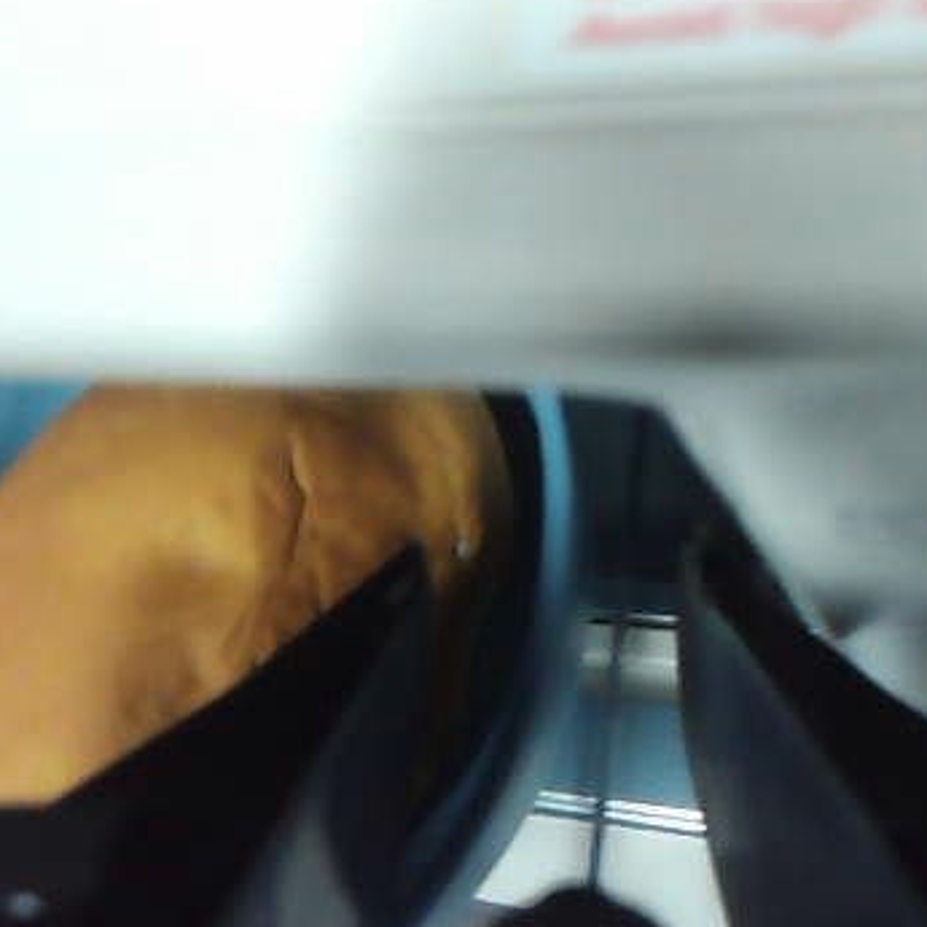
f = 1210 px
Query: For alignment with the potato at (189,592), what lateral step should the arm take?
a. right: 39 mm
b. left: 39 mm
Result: b. left: 39 mm
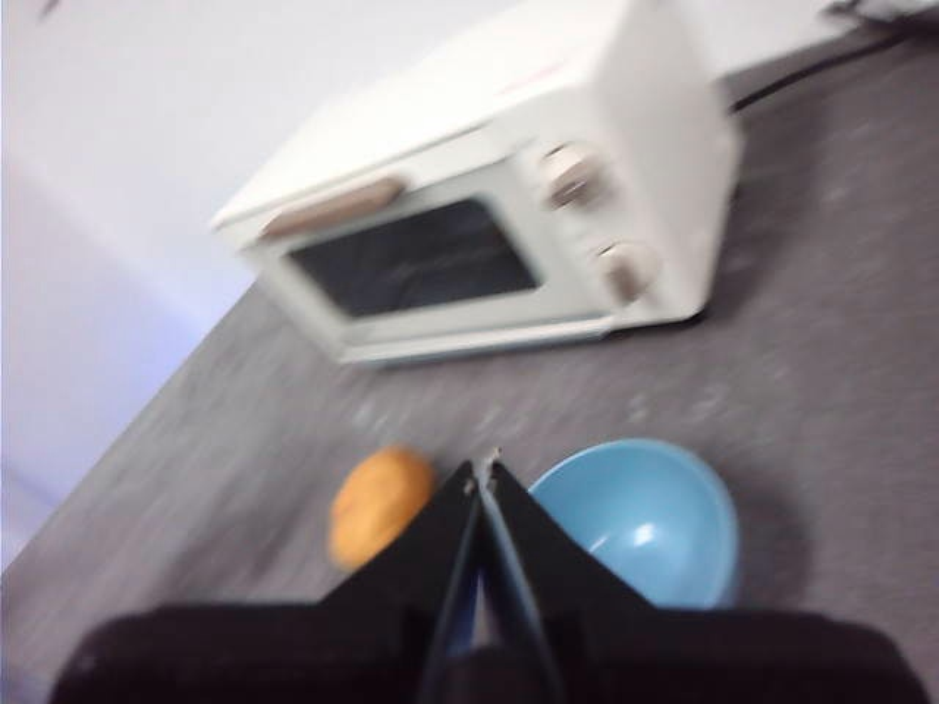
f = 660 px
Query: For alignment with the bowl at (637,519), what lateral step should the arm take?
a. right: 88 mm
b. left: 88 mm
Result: a. right: 88 mm
